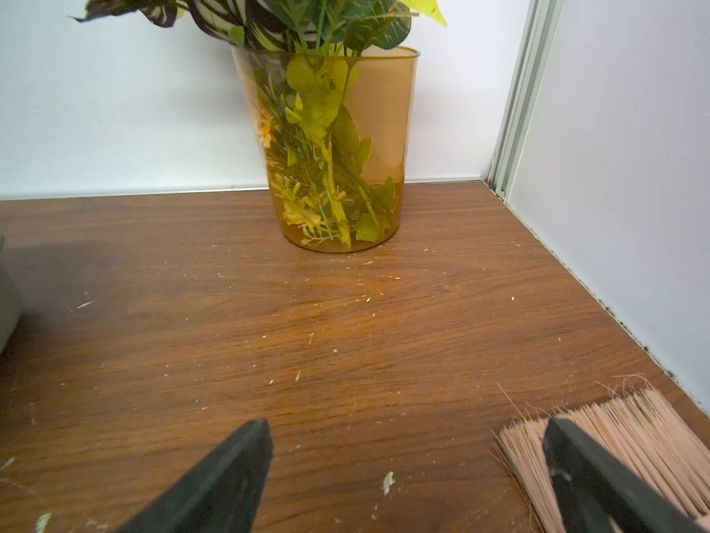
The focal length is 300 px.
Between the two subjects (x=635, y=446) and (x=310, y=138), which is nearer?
(x=635, y=446)

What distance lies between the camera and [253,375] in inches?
8.65

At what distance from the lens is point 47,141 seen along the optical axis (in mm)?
419

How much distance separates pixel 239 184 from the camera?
462 mm

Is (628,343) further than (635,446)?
Yes

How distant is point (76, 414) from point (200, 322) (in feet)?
0.269

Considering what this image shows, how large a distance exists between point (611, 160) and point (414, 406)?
1.047 ft

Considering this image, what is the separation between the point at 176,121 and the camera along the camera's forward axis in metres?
0.416

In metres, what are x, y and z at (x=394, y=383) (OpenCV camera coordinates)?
(0.030, 0.077, 0.209)

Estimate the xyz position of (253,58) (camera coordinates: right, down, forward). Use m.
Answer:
(-0.074, -0.145, 0.236)

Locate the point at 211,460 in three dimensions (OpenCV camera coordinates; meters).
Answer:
(-0.038, 0.049, 0.087)

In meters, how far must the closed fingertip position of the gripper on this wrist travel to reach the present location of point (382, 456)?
0.096

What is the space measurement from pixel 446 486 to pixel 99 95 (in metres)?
0.520

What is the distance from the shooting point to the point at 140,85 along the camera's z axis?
39.4cm

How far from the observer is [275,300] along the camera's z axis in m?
0.275

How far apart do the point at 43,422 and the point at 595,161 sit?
51.0 centimetres

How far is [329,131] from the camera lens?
10.15 inches

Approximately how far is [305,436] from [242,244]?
0.218 metres

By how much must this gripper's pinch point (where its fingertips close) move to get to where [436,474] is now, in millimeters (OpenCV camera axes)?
(34, 59, 70)

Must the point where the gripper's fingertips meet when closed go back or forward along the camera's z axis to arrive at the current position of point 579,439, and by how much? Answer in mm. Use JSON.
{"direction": "back", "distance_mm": 23}

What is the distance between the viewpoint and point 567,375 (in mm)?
203

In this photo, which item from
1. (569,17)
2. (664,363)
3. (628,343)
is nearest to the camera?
(628,343)

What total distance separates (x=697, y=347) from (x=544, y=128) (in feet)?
0.953

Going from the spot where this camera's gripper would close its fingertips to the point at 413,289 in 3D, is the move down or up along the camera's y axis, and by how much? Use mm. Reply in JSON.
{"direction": "up", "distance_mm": 31}

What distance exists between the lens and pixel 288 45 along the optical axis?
0.784 feet

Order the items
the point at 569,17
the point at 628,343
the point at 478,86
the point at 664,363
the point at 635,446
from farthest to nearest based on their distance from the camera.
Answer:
the point at 478,86 > the point at 569,17 > the point at 664,363 > the point at 628,343 > the point at 635,446

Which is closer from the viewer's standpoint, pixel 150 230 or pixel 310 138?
pixel 310 138
